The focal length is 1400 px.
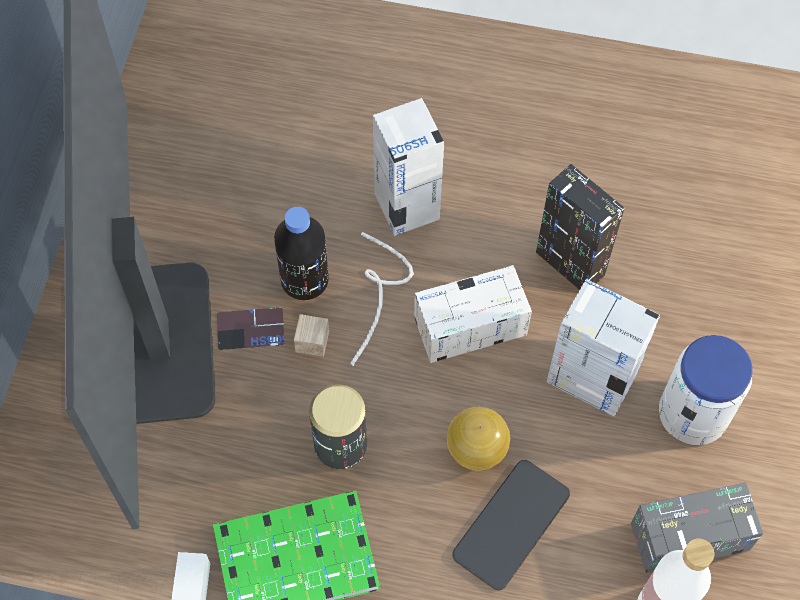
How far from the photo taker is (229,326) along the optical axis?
6.005 feet

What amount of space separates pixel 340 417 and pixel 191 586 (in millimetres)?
262

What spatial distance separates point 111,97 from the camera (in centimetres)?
168.6

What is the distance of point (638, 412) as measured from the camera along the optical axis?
5.841 ft

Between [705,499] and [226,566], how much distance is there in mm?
572

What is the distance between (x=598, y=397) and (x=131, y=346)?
1.892ft

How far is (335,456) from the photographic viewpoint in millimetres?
1700

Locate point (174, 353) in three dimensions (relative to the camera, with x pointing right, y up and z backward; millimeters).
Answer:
(-290, -69, -1803)

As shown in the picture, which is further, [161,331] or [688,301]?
[688,301]

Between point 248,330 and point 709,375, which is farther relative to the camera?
point 248,330

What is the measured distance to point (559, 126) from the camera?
1971 mm

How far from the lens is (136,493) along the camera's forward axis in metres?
1.57

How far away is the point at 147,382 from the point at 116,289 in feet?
0.79

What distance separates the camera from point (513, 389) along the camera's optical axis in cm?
179.4

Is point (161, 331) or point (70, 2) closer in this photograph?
point (70, 2)

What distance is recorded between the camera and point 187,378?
178.8cm

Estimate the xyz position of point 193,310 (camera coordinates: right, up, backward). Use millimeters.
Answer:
(-269, -14, -1830)
